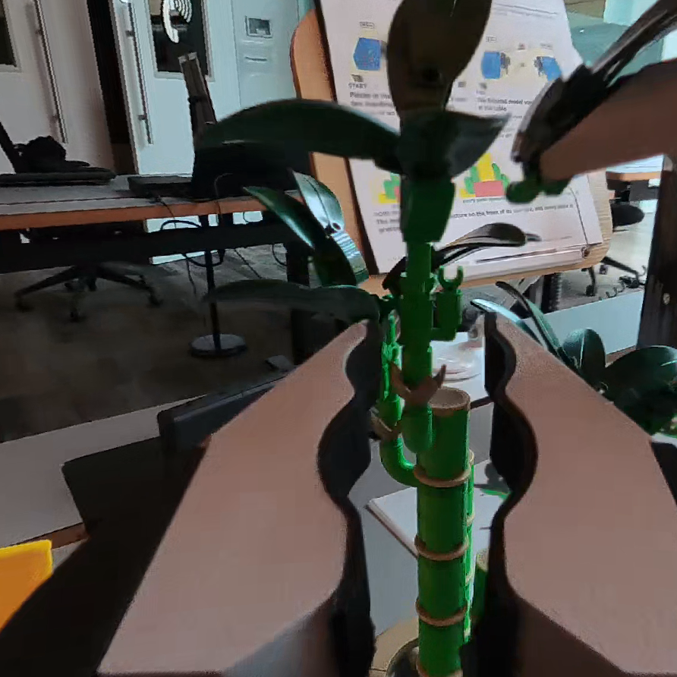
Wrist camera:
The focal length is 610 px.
**Question:** distance camera the bamboo model at (438, 540)
**Answer:** roughly 180 mm

**Question:** Quick one: the spot at pixel (508, 509) or the spot at pixel (7, 363), which is farther out from the camera?
**Answer:** the spot at pixel (7, 363)

**Question:** Relative to the camera, is the spot at pixel (125, 556) nearer than the spot at pixel (444, 168)? Answer yes or no.
**Answer:** yes

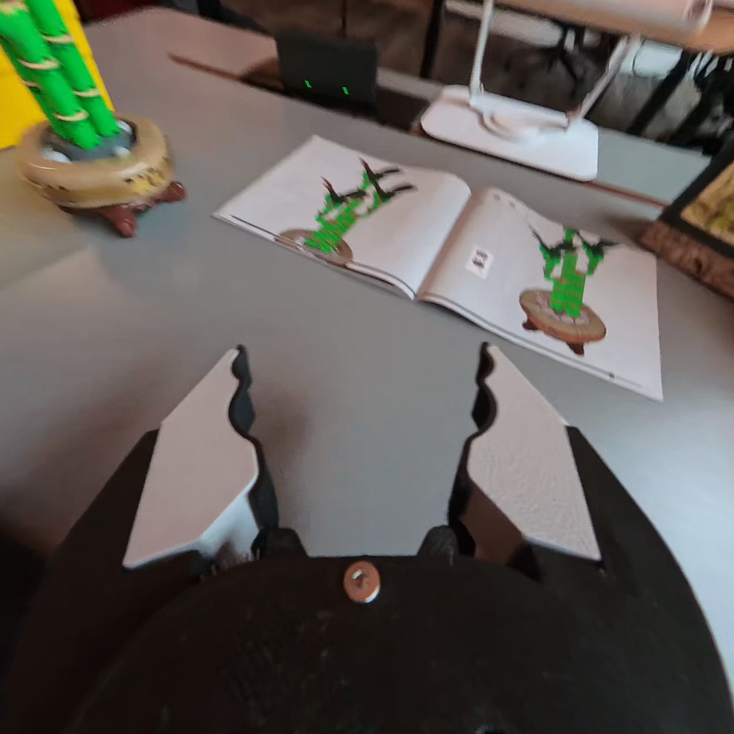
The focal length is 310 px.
**Question:** distance camera the spot at pixel (43, 189)
**Answer:** roughly 212 mm

**Question:** Quick one: the spot at pixel (547, 436) or the spot at pixel (573, 348), which is farther out from the camera?
**Answer:** the spot at pixel (573, 348)

**Question:** Relative to the camera, is the spot at pixel (223, 198) nearer than the bamboo model at (95, 159)? Answer yes or no.
**Answer:** no

